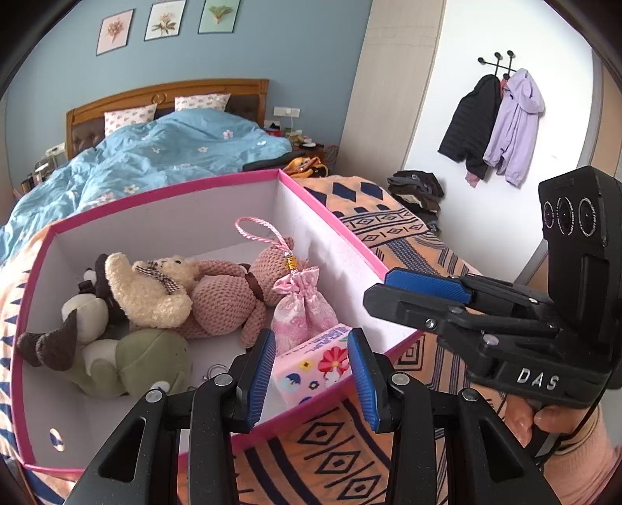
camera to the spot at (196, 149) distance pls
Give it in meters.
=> That's 1.087 meters.
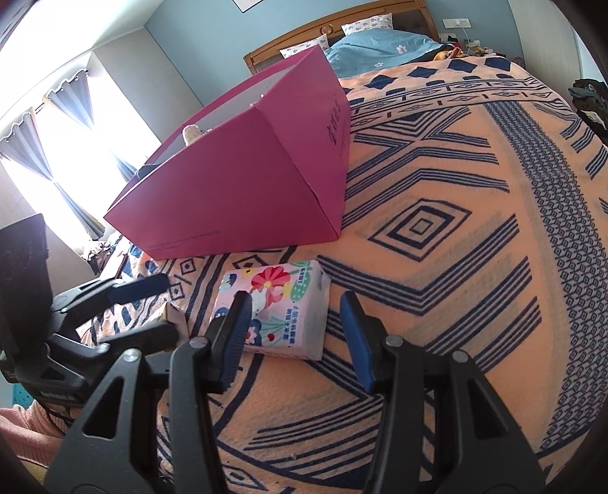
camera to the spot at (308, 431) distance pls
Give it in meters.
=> That's 0.092 meters.
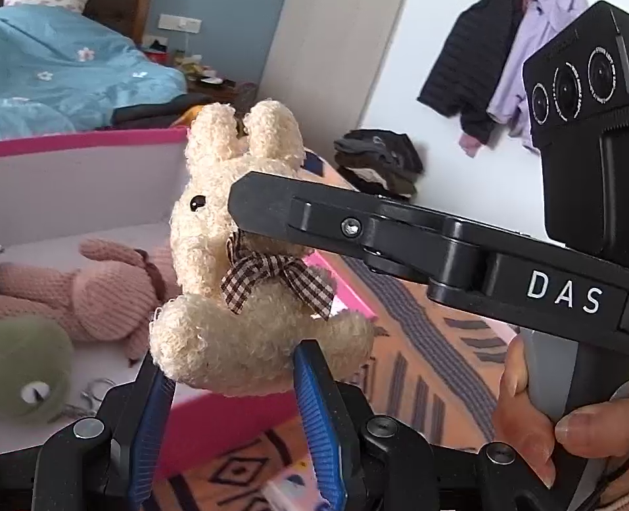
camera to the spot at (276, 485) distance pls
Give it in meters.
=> That's 0.211 meters.
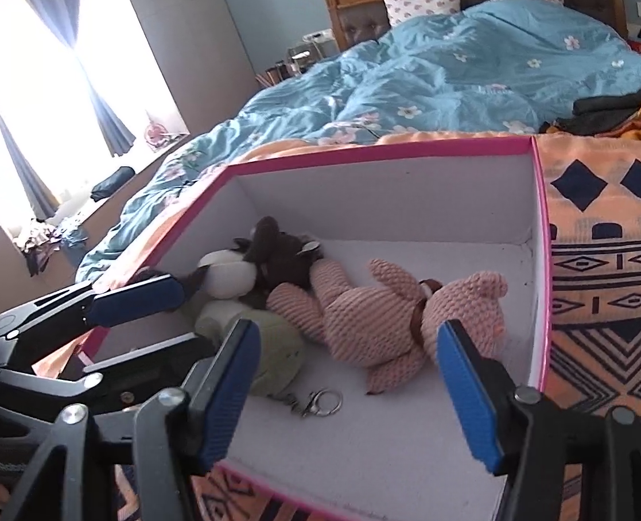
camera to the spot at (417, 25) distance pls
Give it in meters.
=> That's 1.362 meters.
